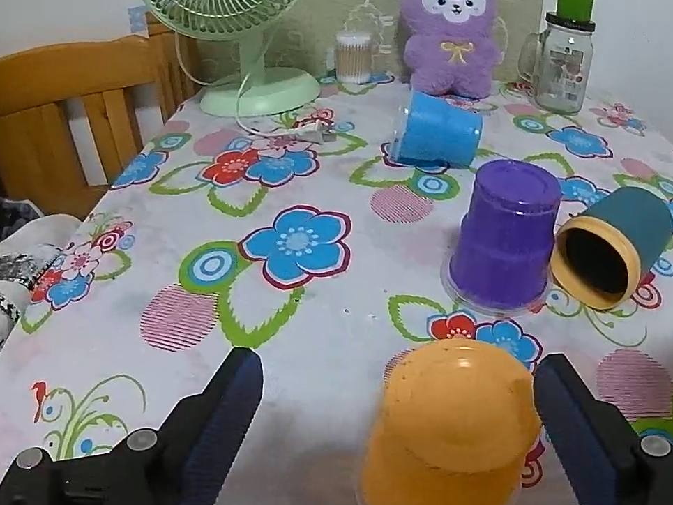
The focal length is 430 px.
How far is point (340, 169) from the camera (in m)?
0.408
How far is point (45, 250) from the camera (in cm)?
45.2
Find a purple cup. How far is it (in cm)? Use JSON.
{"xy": [504, 245], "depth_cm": 24.1}
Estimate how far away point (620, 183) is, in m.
0.415
